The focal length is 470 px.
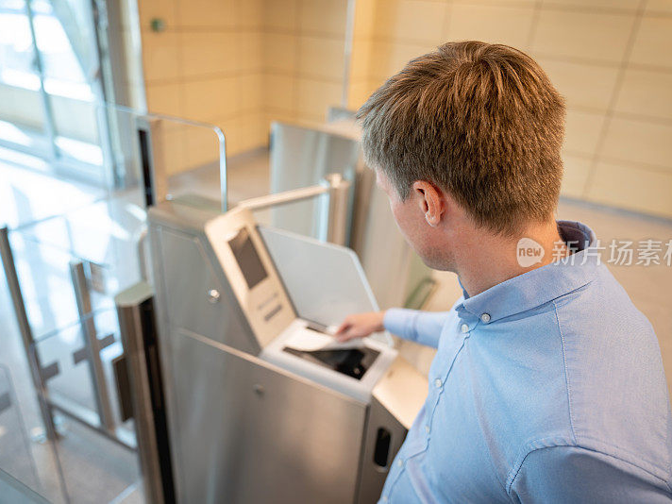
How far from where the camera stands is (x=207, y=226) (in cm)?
111

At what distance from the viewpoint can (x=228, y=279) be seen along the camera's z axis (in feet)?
3.68

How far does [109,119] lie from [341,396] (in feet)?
9.54

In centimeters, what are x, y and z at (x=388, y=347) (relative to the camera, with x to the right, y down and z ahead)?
(14, 25, 121)

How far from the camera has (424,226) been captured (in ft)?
2.26

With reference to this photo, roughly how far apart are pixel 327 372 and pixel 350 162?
1.11 meters

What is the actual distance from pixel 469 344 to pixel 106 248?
224 centimetres

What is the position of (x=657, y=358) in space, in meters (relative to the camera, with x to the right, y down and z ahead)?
(0.43, 0.14, 0.62)

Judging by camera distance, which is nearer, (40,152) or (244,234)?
(244,234)

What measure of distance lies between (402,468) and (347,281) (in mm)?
503

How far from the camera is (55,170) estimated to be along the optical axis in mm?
3116

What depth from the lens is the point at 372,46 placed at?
187 inches

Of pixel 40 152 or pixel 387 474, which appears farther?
pixel 40 152

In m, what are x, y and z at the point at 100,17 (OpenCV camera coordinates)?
(-1.73, -1.72, 3.48)

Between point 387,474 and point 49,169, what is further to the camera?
point 49,169

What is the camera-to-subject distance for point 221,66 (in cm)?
446

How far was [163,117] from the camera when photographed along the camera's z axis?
128 centimetres

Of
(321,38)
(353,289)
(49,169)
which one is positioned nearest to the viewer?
(353,289)

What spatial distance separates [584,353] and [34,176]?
308cm

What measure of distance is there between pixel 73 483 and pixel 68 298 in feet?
3.43

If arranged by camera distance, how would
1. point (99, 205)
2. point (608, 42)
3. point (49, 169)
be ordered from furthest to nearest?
point (608, 42)
point (49, 169)
point (99, 205)

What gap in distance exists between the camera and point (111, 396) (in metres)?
2.08

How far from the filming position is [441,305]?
109 inches
